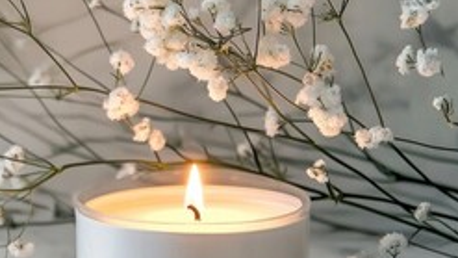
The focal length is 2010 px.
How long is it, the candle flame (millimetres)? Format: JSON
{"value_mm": 13}
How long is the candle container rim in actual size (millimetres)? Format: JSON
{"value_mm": 57}
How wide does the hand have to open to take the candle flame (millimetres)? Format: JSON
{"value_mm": 4}
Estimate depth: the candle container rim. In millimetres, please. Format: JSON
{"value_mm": 494}
